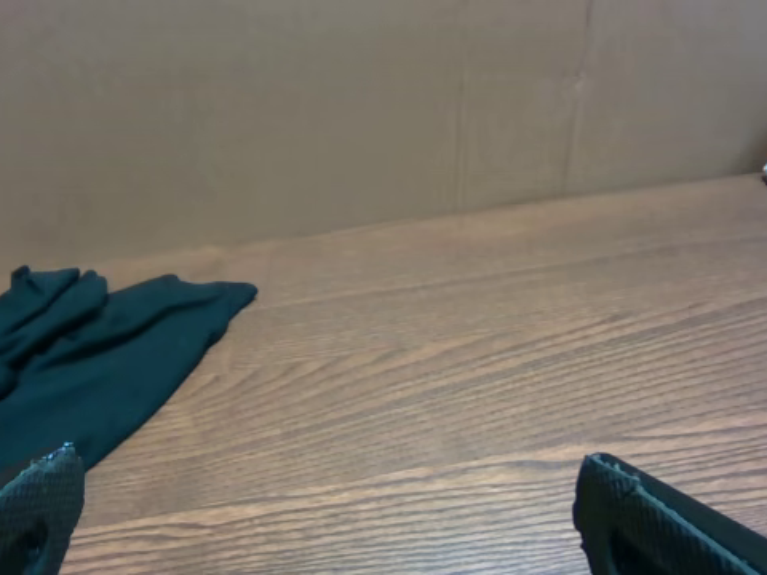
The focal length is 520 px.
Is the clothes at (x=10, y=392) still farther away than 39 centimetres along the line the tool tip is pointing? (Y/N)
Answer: N
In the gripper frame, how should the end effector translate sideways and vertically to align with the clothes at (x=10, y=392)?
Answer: 0.238 metres left and 0.164 metres down
